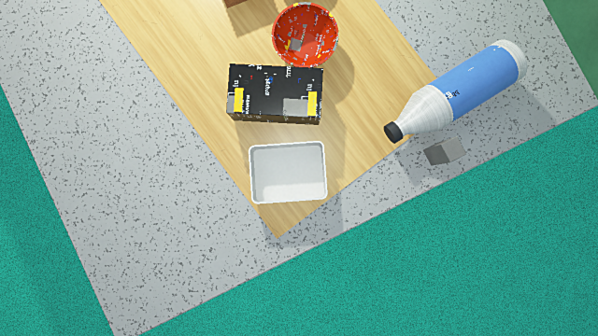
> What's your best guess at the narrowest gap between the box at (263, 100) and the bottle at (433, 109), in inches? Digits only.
4
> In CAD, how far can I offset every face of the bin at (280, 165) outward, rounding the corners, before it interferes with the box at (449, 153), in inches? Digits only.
6
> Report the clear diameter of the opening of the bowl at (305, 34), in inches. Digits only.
4
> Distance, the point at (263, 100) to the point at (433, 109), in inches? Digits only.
9
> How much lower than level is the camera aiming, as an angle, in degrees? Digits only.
87
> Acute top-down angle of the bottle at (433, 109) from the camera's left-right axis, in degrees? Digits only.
32
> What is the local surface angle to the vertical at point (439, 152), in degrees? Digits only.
1
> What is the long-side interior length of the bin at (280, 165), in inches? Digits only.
4
